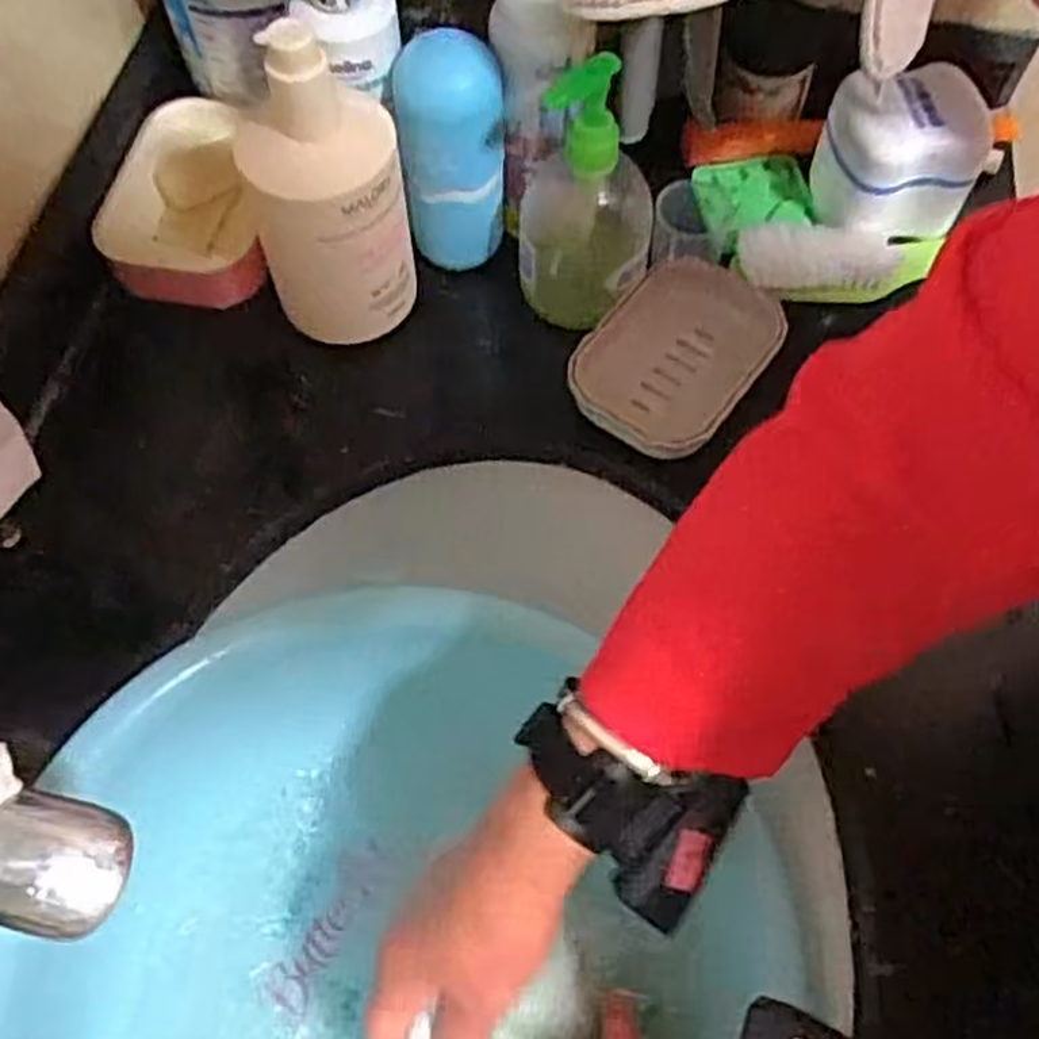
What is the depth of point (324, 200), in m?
0.457
